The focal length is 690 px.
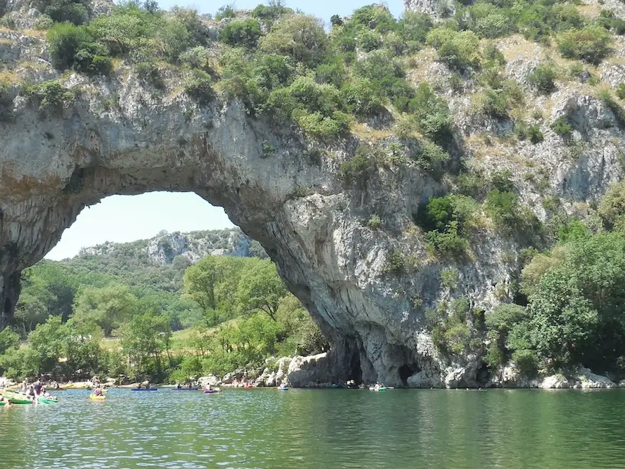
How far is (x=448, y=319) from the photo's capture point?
44894 millimetres

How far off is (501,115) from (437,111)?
223 inches

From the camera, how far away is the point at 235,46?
5378cm

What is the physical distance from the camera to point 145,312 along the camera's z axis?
7823cm

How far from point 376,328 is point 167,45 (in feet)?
80.4

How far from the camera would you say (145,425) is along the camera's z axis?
21.0 meters

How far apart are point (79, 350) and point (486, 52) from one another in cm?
4776

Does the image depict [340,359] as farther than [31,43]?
Yes

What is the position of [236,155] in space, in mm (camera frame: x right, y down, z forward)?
(-5109, -5249, 45905)

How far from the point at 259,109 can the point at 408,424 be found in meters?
30.5

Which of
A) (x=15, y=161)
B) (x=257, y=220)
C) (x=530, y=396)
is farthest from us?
(x=257, y=220)

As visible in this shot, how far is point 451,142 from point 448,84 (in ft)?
20.7

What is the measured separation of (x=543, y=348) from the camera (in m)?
41.1

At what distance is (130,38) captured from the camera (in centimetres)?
4724

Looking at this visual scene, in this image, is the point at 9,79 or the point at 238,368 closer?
the point at 9,79

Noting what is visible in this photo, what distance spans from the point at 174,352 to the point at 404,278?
35373mm

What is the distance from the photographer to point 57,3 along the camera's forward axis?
4820 cm

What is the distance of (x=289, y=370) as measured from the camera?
5837cm

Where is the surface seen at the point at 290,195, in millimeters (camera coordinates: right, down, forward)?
(-1565, -2588, 46632)

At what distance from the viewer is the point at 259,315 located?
67772 millimetres

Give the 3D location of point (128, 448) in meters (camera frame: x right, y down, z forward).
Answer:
(-4.13, 4.79, 15.14)

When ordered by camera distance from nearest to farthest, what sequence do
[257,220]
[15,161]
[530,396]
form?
1. [530,396]
2. [15,161]
3. [257,220]

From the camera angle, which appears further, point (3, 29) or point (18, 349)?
point (18, 349)
